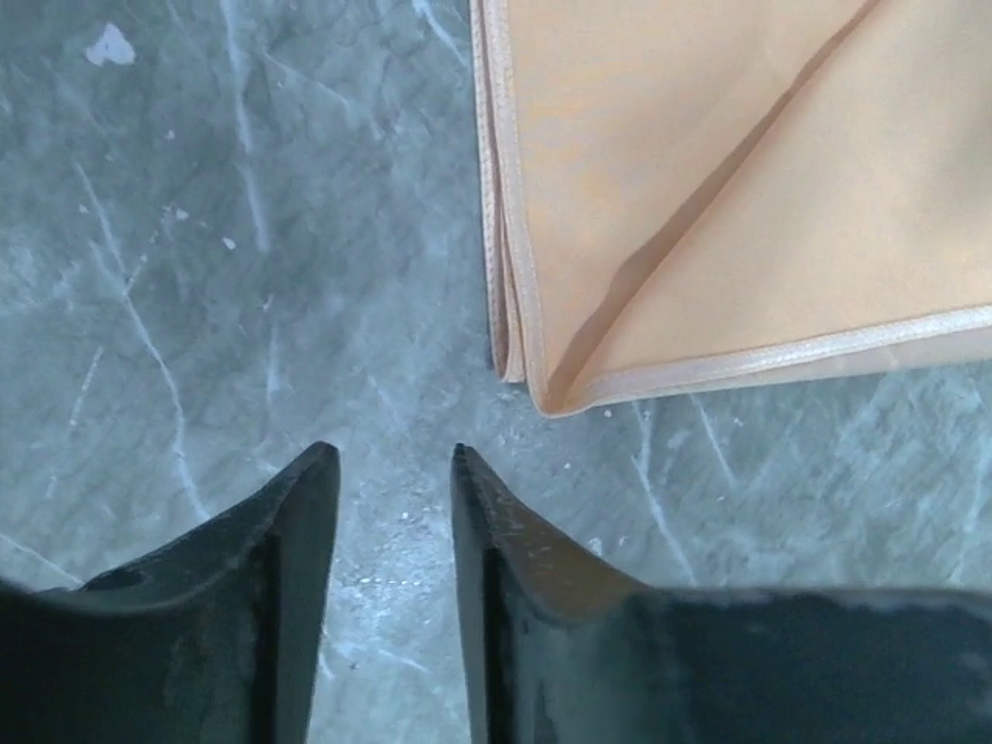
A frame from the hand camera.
The side-to-side move that centers the gripper on the peach-orange shiny cloth napkin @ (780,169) is 12.6 cm right.
Only counting the approach direction, the peach-orange shiny cloth napkin is forward of the fingertip plane by 11.6 cm.
